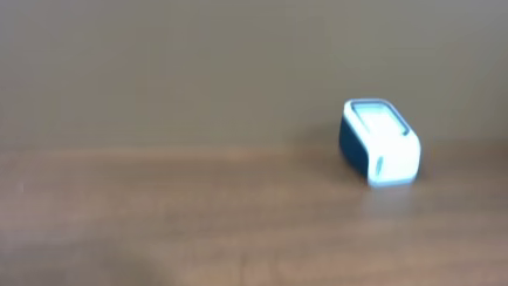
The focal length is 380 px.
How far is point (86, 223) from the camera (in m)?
0.419
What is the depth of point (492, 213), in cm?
50.8
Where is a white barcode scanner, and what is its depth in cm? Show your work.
Pixel: (381, 144)
Edge pixels: (340, 142), (419, 142)
Size in pixels = 419 - 340 = 79 px
True size ≈ 11.9 cm
Distance from the camera = focal length * true size / size in pixels = 380 * 11.9 / 79 = 57.2 cm
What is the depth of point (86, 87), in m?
0.539
